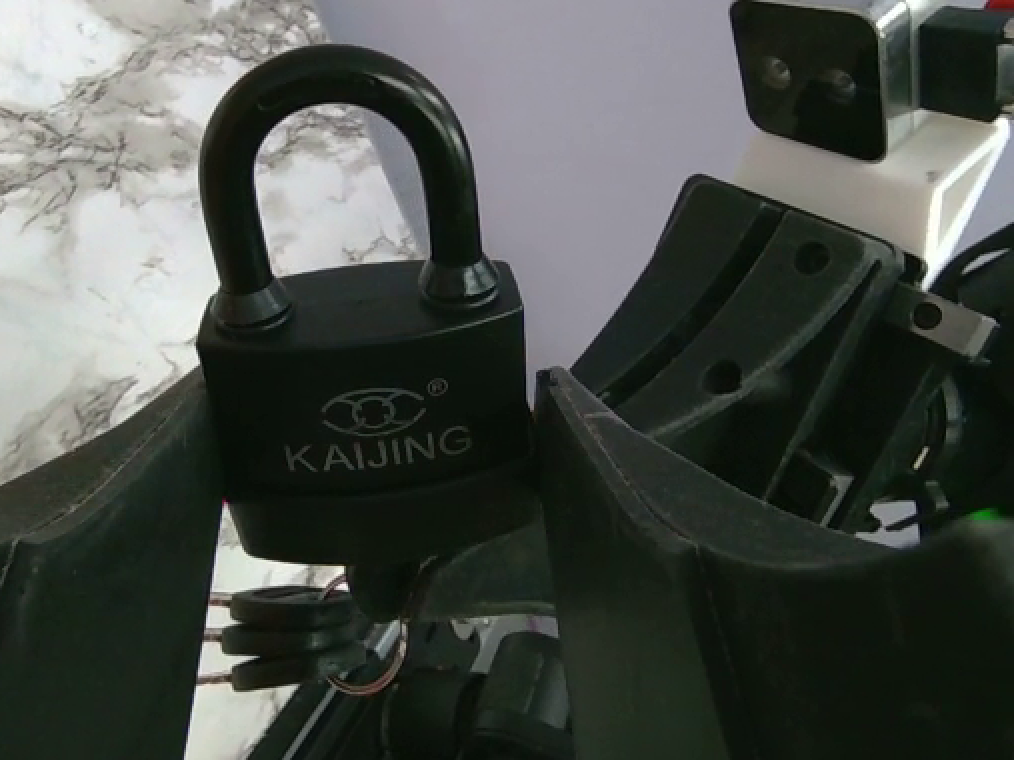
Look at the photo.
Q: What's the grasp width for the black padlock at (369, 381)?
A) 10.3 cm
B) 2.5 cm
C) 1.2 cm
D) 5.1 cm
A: D
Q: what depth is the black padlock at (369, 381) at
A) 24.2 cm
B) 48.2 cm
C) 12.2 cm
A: C
